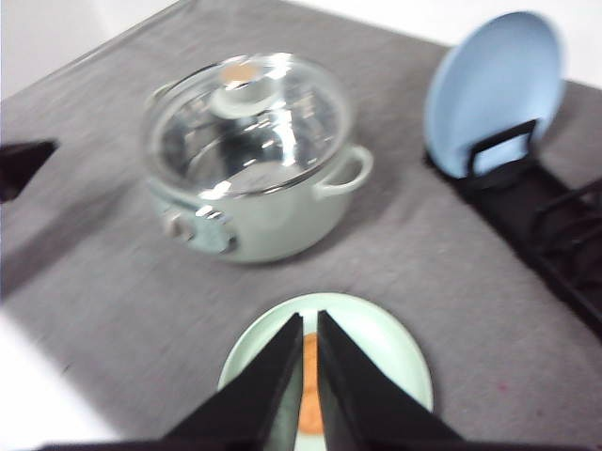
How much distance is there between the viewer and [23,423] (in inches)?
16.78

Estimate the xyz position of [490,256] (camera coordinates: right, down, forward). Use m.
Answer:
(0.215, 0.039, 0.507)

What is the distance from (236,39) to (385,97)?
1.140 feet

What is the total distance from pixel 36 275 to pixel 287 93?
1.285 ft

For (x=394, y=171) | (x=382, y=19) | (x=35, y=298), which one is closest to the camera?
(x=35, y=298)

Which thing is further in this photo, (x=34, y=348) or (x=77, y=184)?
(x=77, y=184)

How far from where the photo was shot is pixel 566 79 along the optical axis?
70.2cm

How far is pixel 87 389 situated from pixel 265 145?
35.9 cm

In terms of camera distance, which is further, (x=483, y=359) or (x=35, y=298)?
(x=35, y=298)

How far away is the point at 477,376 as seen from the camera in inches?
16.71

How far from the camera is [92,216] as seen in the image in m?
0.592

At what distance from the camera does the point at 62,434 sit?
0.417 m

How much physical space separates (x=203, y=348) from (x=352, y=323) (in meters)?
0.163

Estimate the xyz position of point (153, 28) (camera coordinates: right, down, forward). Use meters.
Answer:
(-0.329, -0.415, 0.907)

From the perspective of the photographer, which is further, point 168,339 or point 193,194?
point 168,339

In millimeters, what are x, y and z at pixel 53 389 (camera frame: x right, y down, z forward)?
(-268, 173, 446)

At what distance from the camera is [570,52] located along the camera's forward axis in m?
0.678

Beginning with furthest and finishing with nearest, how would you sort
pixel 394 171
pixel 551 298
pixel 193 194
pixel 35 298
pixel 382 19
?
pixel 382 19
pixel 394 171
pixel 35 298
pixel 551 298
pixel 193 194

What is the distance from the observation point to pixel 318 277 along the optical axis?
1.661ft

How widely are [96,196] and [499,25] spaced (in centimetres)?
56.7

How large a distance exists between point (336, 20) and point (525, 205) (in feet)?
1.844

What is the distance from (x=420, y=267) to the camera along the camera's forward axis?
50.5 cm

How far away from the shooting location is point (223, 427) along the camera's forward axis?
70mm
